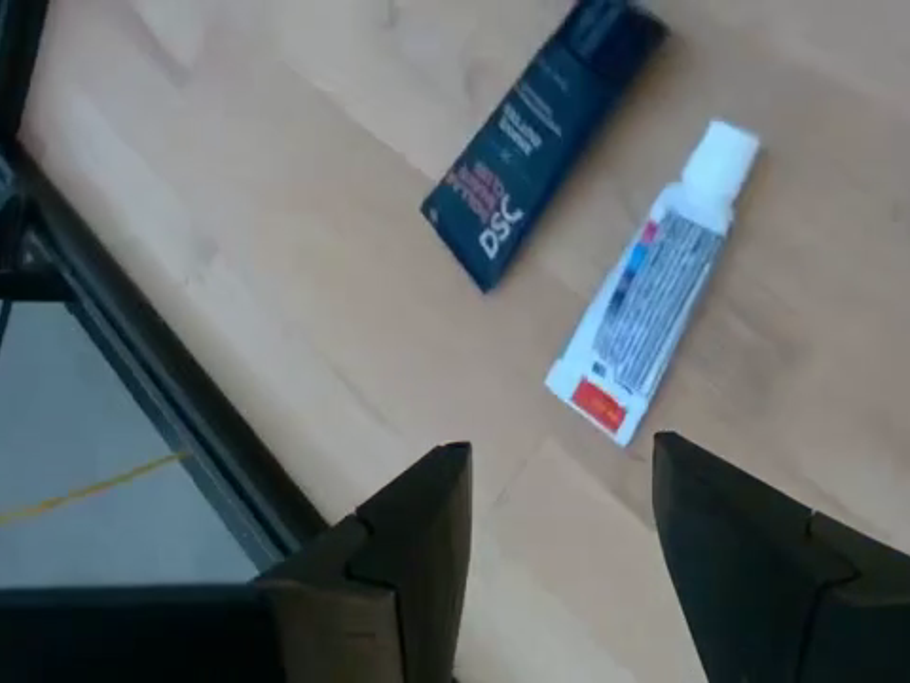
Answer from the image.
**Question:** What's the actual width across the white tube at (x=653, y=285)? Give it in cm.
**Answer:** That'd be about 2.6 cm.

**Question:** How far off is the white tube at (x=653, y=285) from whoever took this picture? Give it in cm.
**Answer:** About 18.4 cm from the camera.

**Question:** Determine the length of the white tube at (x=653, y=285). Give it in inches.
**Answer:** Maybe 4.0 in.

